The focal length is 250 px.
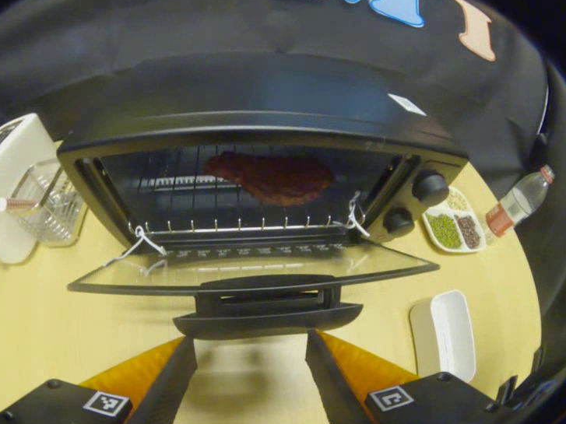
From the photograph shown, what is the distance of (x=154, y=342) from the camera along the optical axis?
0.664 ft

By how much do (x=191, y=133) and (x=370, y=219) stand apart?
0.21 meters

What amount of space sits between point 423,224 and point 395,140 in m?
0.27

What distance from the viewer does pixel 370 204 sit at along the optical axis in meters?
0.25

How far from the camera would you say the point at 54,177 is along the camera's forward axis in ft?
0.70

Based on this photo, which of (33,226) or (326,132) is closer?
(326,132)

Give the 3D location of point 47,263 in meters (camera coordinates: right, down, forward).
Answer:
(-0.336, 0.078, 0.232)

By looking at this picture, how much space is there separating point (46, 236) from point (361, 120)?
0.40m

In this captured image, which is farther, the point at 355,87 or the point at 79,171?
the point at 355,87

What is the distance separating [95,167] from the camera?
14.2 cm

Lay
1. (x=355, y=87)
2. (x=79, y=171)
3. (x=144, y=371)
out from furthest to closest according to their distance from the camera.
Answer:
(x=355, y=87), (x=79, y=171), (x=144, y=371)

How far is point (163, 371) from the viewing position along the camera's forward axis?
0.271 feet

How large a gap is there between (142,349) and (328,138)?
0.930ft

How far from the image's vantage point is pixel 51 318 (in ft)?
0.61

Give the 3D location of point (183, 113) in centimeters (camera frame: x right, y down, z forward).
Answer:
(-6.1, -7.4, 13.9)

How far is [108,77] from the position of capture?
325 mm

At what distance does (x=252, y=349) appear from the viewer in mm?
220

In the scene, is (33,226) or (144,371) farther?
(33,226)

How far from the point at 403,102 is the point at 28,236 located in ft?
1.72

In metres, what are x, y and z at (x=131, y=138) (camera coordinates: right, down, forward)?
(-0.092, -0.055, 0.129)

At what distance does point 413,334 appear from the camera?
253mm

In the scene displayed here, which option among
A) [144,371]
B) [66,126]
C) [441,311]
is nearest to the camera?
[144,371]

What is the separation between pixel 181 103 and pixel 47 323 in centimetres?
33.9
